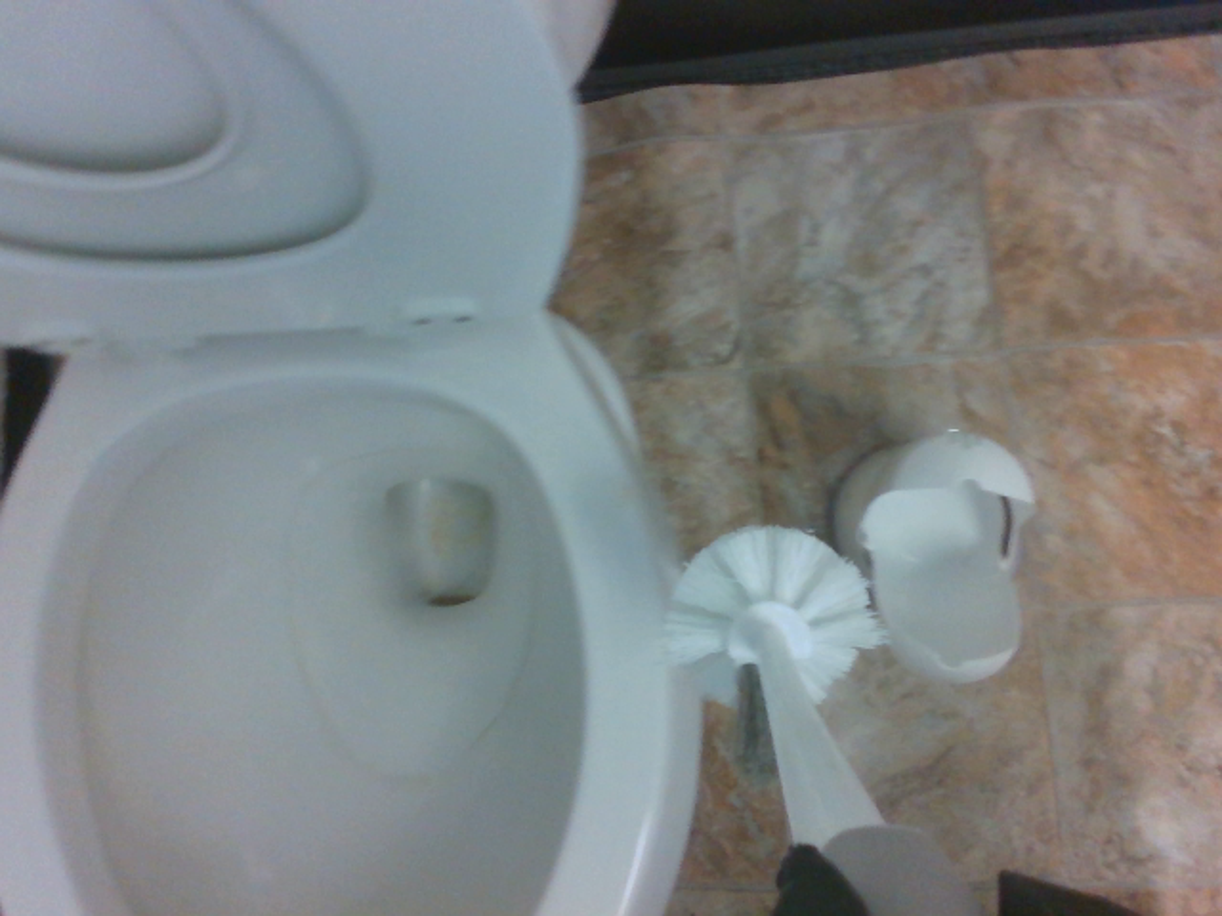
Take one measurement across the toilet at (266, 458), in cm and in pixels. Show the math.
True size ≈ 31.4 cm
Edges: (21, 458), (638, 458)
Size in pixels = 638 − 21 = 617 px
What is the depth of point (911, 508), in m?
0.809
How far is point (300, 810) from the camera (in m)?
0.685
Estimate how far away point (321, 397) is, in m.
0.611
